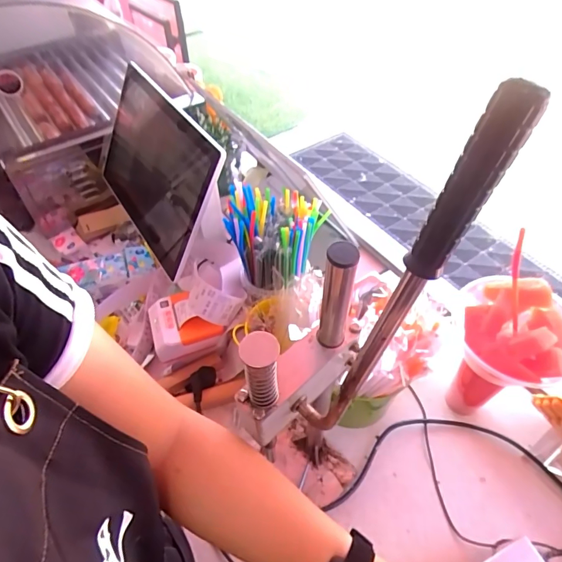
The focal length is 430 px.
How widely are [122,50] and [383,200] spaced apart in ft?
5.370

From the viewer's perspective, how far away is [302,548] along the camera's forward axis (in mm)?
340

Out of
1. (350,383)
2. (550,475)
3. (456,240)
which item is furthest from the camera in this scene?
(550,475)

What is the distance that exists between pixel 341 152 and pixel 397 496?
7.608ft

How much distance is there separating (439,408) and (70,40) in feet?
4.342

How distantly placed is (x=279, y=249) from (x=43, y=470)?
0.451 m

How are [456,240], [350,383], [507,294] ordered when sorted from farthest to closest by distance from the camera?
1. [507,294]
2. [350,383]
3. [456,240]

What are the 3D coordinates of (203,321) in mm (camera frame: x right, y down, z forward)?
(-128, 66, 701)

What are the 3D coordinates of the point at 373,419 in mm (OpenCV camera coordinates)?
(148, 222, 682)

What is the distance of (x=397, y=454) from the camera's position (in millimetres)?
659

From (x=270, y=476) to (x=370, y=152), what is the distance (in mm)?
2468

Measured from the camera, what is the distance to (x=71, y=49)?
118.4 centimetres

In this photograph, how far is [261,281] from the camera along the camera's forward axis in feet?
2.281

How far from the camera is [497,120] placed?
201mm

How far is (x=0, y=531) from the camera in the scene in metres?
0.184

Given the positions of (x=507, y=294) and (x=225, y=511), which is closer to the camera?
(x=225, y=511)

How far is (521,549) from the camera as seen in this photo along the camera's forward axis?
0.497m

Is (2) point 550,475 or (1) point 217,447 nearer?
(1) point 217,447

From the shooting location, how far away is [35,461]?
0.230 meters

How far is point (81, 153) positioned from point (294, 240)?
593 mm

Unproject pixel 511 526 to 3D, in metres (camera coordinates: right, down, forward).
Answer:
(0.320, 0.341, 0.589)

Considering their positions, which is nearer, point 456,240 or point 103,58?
point 456,240

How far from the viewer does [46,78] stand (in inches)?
42.62
